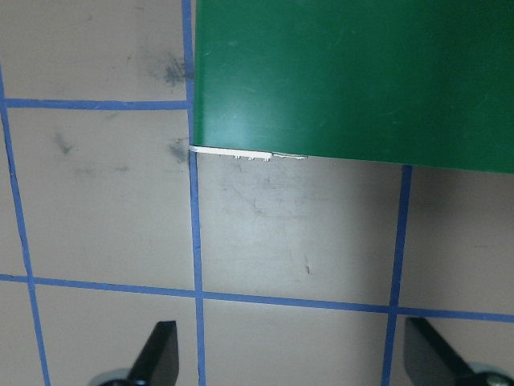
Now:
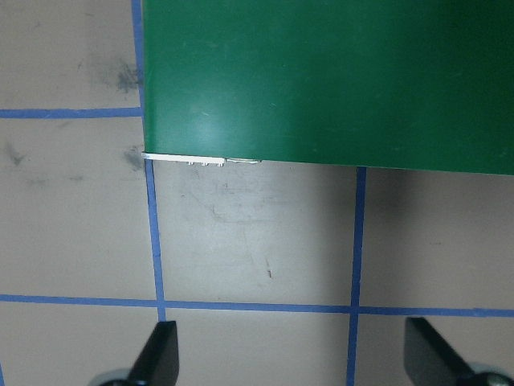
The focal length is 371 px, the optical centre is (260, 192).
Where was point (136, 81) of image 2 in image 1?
[184, 75]
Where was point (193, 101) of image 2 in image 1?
[243, 95]
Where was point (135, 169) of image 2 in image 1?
[179, 161]
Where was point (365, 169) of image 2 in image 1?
[409, 167]
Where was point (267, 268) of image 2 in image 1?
[306, 265]
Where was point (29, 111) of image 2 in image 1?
[79, 102]
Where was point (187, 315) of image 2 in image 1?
[224, 307]
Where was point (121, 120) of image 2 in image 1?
[167, 113]
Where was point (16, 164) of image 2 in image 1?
[65, 153]
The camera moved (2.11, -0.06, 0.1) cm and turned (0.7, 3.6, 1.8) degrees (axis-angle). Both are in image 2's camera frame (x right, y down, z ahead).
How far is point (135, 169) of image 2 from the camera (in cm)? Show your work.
Match in image 1: (179, 161)
Lens distortion: small
With the camera's turn undone = (179, 161) rotated by (-0.7, -3.6, -1.8) degrees = (153, 168)
Parallax in x = 153 - 135 = 18 px
Pixels from centre = 153 - 260 = -107 px
Depth = (focal length × move right - pixels from centre × move ahead) / parallax = (371 × 2.11 - (-107) × 0.1) / 18 = (782.81 - (-10.7)) / 18 = 793.51 / 18 = 44.1 cm
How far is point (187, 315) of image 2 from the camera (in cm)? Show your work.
Match in image 1: (224, 307)
Lens distortion: small
With the camera's turn undone = (224, 307) rotated by (-0.7, -3.6, -1.8) degrees = (204, 314)
Parallax in x = 204 - 187 = 17 px
Pixels from centre = 204 - 260 = -56 px
Depth = (focal length × move right - pixels from centre × move ahead) / parallax = (371 × 2.11 - (-56) × 0.1) / 17 = (782.81 - (-5.6)) / 17 = 788.41 / 17 = 46.4 cm
